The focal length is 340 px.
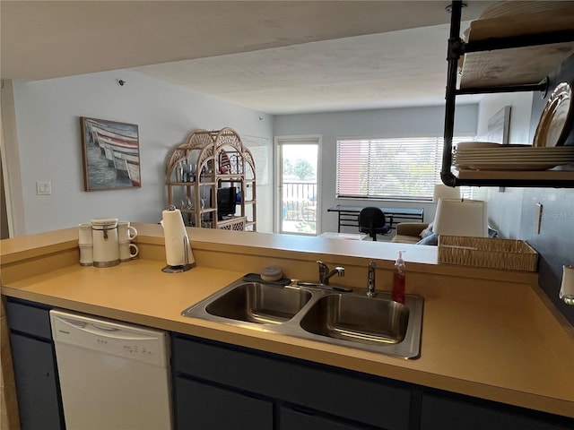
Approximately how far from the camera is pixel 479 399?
875 mm

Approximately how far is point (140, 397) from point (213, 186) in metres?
3.29

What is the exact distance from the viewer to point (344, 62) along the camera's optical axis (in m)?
3.32

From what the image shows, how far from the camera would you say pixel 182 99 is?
171 inches

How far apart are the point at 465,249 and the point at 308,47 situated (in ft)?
7.27

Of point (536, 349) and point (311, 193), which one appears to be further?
point (311, 193)

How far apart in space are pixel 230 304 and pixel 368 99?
4.44 m

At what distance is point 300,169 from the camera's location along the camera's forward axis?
22.2ft

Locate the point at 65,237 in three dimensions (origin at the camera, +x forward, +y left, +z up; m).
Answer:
(1.93, 1.24, -0.13)

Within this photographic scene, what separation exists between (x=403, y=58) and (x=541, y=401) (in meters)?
3.13

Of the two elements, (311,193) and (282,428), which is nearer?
(282,428)

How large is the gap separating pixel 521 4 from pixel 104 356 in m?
1.83

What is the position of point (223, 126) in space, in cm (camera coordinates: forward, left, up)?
(523, 96, 134)

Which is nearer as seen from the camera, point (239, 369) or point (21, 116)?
point (239, 369)

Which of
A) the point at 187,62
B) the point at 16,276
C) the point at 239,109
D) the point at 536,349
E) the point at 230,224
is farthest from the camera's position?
the point at 239,109

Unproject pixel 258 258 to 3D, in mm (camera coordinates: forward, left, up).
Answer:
(1699, 139, -214)

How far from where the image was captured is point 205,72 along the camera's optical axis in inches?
142

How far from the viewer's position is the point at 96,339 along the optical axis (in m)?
1.33

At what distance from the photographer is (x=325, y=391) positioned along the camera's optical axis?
102 cm

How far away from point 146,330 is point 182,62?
2.75 meters

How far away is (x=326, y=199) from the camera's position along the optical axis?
6.49 meters

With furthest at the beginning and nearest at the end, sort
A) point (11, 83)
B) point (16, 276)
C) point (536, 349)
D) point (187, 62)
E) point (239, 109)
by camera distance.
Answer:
point (239, 109) → point (187, 62) → point (11, 83) → point (16, 276) → point (536, 349)

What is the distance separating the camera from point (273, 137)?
677cm
